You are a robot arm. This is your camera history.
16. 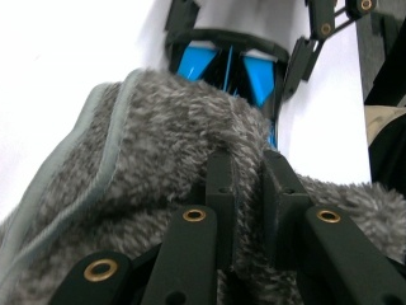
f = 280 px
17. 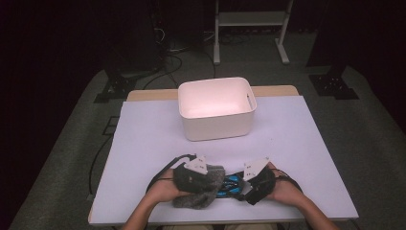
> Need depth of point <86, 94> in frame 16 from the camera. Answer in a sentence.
Looking through the camera, point <86, 94> in frame 16 is about 17.4cm away.
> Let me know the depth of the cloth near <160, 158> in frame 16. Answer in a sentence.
The cloth near <160, 158> in frame 16 appears at a camera distance of 9.0cm.
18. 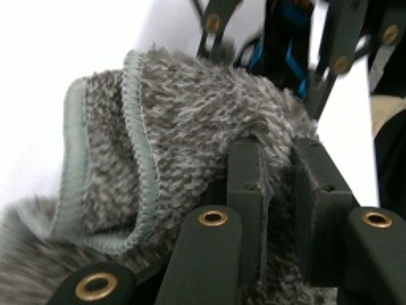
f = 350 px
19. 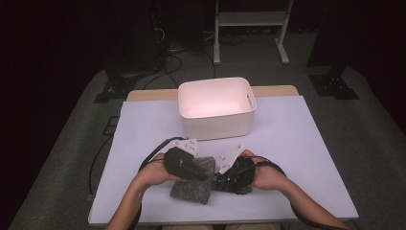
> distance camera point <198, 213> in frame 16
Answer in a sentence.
The camera is separated from point <198, 213> in frame 16 by 6.9cm.
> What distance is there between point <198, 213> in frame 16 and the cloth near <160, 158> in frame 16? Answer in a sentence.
As the crow flies, point <198, 213> in frame 16 to the cloth near <160, 158> in frame 16 is 2.8cm.
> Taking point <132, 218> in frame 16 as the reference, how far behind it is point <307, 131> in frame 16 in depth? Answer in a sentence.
The additional distance from the camera to point <307, 131> in frame 16, beyond point <132, 218> in frame 16, is 8.0cm.
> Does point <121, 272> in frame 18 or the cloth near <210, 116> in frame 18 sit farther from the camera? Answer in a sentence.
For point <121, 272> in frame 18 versus the cloth near <210, 116> in frame 18, the deeper object is the cloth near <210, 116> in frame 18.
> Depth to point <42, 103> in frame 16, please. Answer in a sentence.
From where the picture was taken, point <42, 103> in frame 16 is about 17.0cm away.
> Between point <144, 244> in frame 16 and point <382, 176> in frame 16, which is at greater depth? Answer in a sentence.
Seen from the camera, of point <144, 244> in frame 16 and point <382, 176> in frame 16 the further one is point <382, 176> in frame 16.
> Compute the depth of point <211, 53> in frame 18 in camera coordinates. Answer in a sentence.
Judging by eye, point <211, 53> in frame 18 is 14.2cm from the camera.
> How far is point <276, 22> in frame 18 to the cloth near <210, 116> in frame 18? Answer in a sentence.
The distance from point <276, 22> in frame 18 to the cloth near <210, 116> in frame 18 is 5.8cm.
